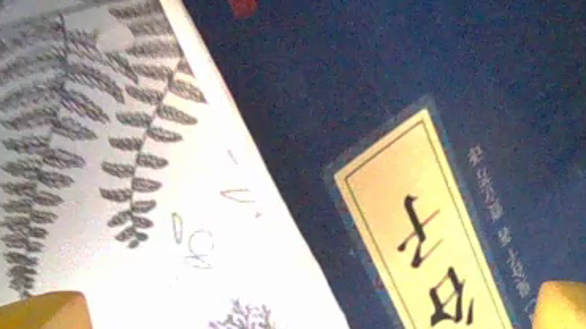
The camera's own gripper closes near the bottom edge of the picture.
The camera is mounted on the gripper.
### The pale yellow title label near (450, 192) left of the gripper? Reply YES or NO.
NO

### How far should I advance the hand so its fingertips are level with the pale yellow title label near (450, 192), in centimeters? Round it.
Looks like 5 centimeters.

